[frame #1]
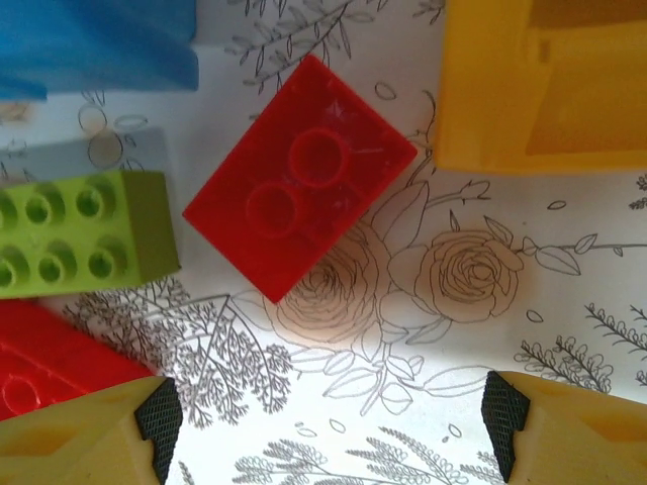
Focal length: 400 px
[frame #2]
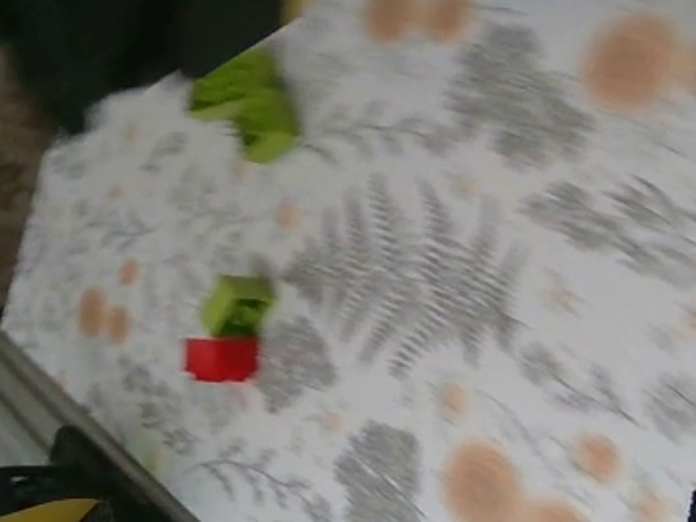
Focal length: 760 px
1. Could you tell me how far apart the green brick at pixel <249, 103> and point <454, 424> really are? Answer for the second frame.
21.9 cm
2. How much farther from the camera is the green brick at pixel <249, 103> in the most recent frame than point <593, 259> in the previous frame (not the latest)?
34.4 cm
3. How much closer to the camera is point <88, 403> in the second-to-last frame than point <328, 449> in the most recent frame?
32.7 cm
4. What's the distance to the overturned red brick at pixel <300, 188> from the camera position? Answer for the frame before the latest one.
9.3 cm
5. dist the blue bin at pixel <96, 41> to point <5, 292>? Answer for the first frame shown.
8.7 cm
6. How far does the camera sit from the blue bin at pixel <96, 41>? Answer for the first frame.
6.5 cm
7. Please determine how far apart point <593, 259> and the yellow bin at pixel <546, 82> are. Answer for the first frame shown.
6.1 cm
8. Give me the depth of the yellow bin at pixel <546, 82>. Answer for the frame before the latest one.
6.0 cm
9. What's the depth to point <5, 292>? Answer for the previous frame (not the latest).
11.3 cm
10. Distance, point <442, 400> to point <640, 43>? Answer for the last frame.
18.1 cm
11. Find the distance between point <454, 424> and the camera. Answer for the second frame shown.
34.9 cm
